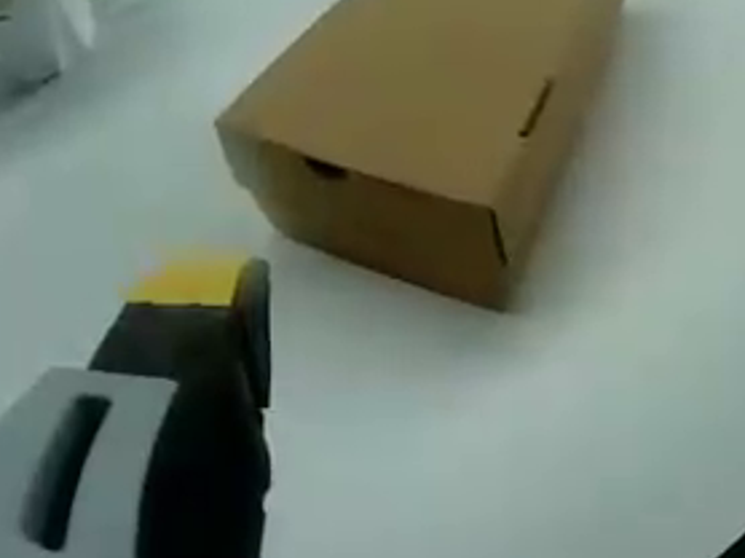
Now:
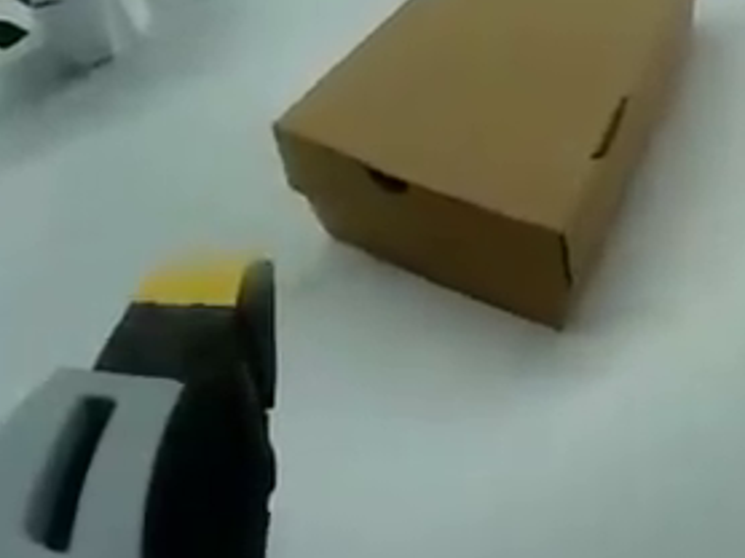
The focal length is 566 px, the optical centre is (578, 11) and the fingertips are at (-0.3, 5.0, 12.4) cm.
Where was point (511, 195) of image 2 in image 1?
[442, 176]
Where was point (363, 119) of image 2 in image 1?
[301, 111]
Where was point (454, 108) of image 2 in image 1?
[387, 95]
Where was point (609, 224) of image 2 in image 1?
[544, 203]
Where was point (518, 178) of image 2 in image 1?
[449, 159]
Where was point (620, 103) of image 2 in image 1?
[545, 84]
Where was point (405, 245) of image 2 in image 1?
[350, 238]
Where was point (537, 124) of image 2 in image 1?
[466, 106]
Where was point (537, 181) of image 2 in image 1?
[467, 161]
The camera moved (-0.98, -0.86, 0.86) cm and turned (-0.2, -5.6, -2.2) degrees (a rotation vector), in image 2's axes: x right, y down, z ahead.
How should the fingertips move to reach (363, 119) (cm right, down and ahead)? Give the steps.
Same point in image 1: (301, 111)
Lens distortion: large, but it mostly cancels out here
Corrected for the turn = (301, 111) rotated by (0.2, 5.6, 2.2) degrees = (363, 96)
Disparity in y = 96 − 119 = -23 px
Pixels from centre = 96 − 11 = 85 px
Depth = (focal length × move down − pixels from centre × move ahead) ÷ disparity = (566 × (-0.86) − 85 × 0.86) ÷ (-23) = (-486.76 − 73.1) ÷ (-23) = -559.86 ÷ (-23) = 24.3 cm
Right of the camera ≈ -9.9 cm
Down from the camera ≈ 5.0 cm
From the fingertips = (right, down, depth) − fingertips = (-9.9, 5.0, 24.3) − (-0.3, 5.0, 12.4) = (-9.6, 0.0, 11.9) cm
Between the fingers? no
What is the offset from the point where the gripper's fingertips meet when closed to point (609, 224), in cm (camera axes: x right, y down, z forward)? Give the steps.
Same point in image 1: (544, 203)
Lens distortion: too large to triangulate
Depth ≈ 29.4 cm
Right of the camera ≈ 1.7 cm
Down from the camera ≈ 11.6 cm
From the fingertips = (right, down, depth) − fingertips = (1.7, 11.6, 29.4) − (-0.3, 5.0, 12.4) = (2.0, 6.6, 17.0) cm
Between the fingers? no
